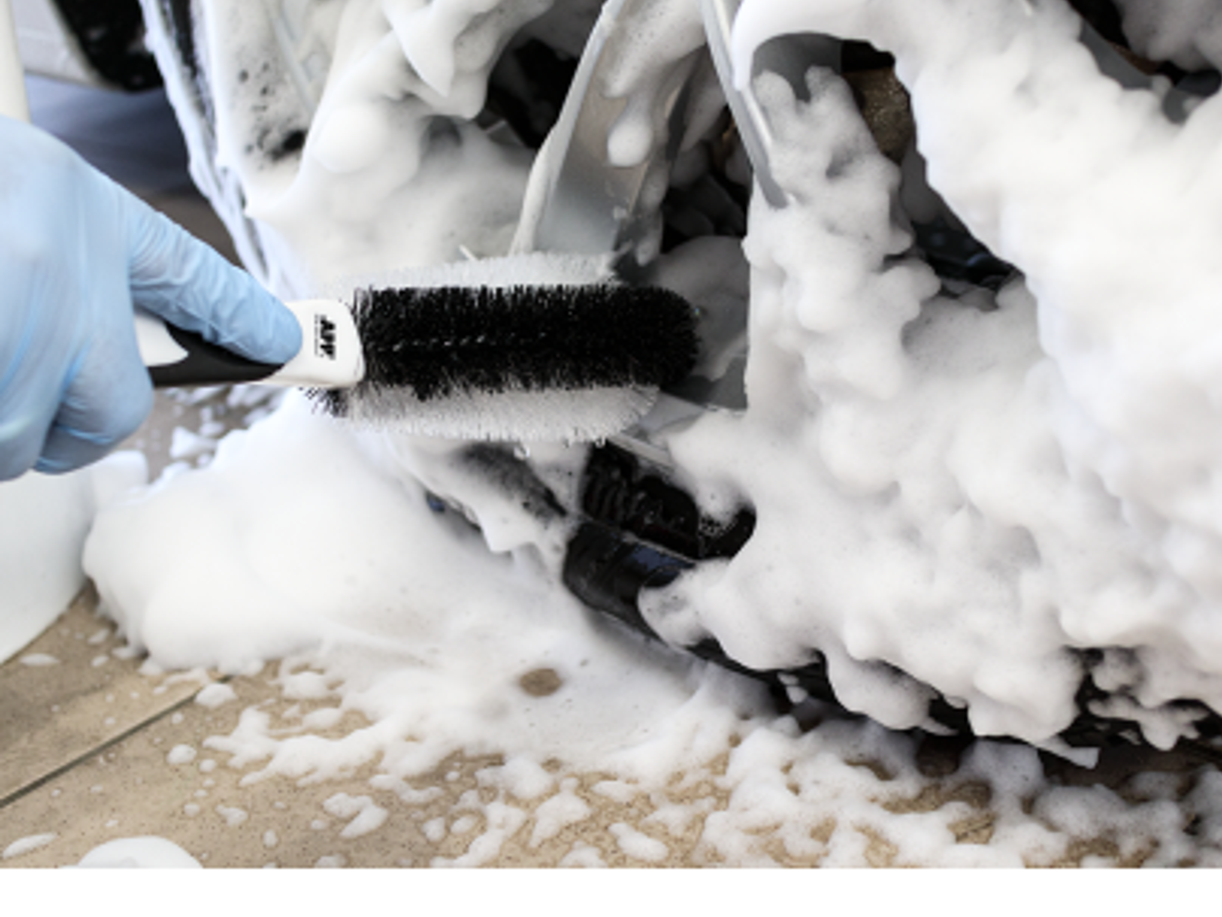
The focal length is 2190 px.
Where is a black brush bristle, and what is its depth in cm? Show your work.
Pixel: (518, 340)
Endpoints: (316, 394), (694, 331)
Span in the image = sqrt((694 - 316)^2 + (394 - 331)^2) = 383 px
True span ≈ 13.3 cm
Distance from the camera = focal length * true span / span in the image = 2190 * 13.3 / 383 = 76.0 cm
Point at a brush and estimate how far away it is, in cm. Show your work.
Pixel: (470, 352)
Endpoints: (143, 358), (694, 346)
Span in the image = sqrt((694 - 143)^2 + (358 - 346)^2) = 551 px
True span ≈ 19.2 cm
Distance from the camera = focal length * true span / span in the image = 2190 * 19.2 / 551 = 76.3 cm
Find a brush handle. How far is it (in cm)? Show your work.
Pixel: (231, 367)
Endpoints: (140, 355), (358, 349)
Span in the image = sqrt((358 - 140)^2 + (355 - 349)^2) = 218 px
True span ≈ 7.2 cm
Distance from the camera = focal length * true span / span in the image = 2190 * 7.2 / 218 = 72.3 cm
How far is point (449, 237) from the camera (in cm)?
83.9
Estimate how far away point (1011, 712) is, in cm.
70.3
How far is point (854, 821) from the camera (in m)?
0.722
